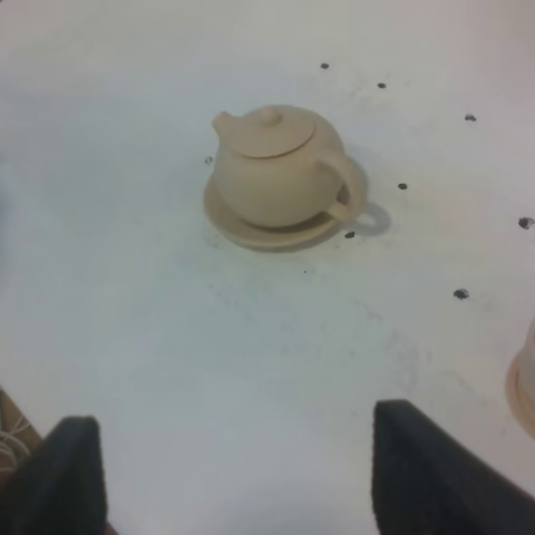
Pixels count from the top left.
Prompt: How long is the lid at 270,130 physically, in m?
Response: 0.064 m

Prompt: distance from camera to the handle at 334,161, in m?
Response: 0.412 m

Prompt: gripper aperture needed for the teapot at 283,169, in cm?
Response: 9.2 cm

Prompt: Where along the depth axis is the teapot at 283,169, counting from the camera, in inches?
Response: 16.6 in

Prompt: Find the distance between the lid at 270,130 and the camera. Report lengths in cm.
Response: 43.1 cm

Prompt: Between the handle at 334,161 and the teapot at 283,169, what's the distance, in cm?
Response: 3.2 cm

